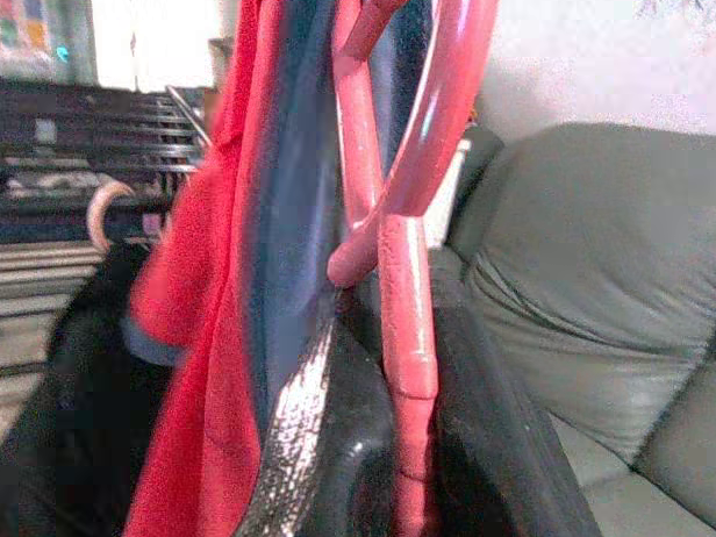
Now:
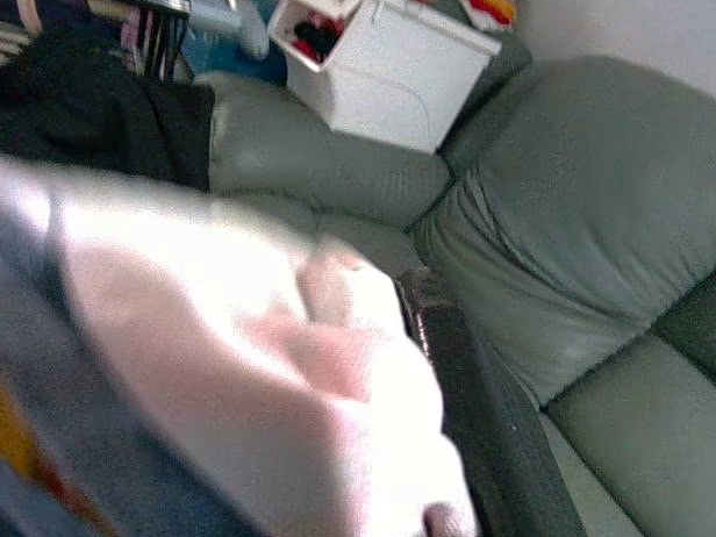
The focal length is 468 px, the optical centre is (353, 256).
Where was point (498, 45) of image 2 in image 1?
[468, 141]
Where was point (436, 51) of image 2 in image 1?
hidden
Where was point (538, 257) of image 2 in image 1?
[569, 315]
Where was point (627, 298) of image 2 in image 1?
[669, 330]
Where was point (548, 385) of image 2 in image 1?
[627, 441]
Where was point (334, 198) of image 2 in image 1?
hidden
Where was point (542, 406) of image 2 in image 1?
[629, 465]
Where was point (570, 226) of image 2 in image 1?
[587, 277]
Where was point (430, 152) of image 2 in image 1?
[439, 246]
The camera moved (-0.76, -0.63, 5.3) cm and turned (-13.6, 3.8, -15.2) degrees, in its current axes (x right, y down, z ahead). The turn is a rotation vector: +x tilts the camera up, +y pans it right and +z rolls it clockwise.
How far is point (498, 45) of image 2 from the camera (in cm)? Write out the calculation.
In image 1: (468, 141)
Lens distortion: small
With the camera's turn undone = (468, 141) rotated by (13.6, -3.8, 15.2) degrees = (487, 52)
Parallax in x = 487 - 498 = -11 px
Pixels from centre = 487 - 353 = 134 px
Depth = (focal length × move right - pixels from centre × move ahead) / parallax = (468 × (-0.76) - 134 × 5.3) / (-11) = (-355.68 - 710.2) / (-11) = -1065.88 / (-11) = 96.9 cm
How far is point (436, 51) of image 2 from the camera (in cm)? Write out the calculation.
In image 1: hidden, so can't triangulate
Estimated depth ≈ 91.9 cm
